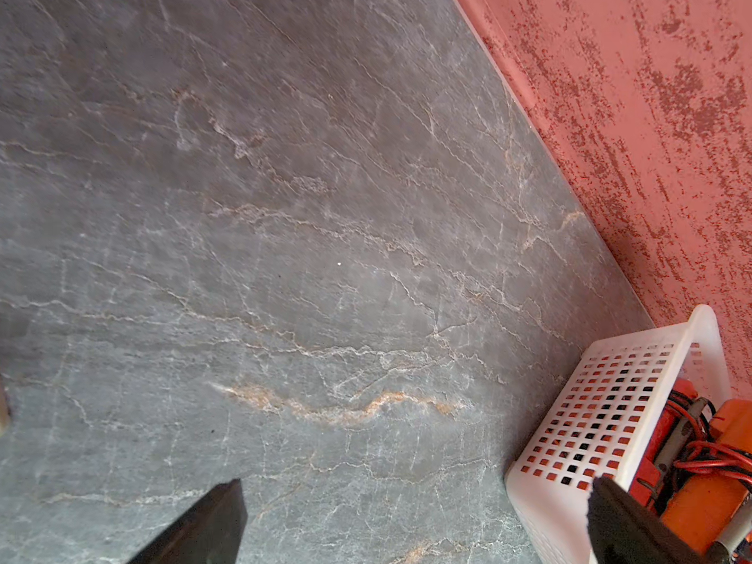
**Question:** what sideways move puts the gripper in line with the white basket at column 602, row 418?
**Answer:** Right 156 mm

**Question:** Would the hand remain short of the white basket following a 120 mm forward move along its axis?
**Answer:** Yes

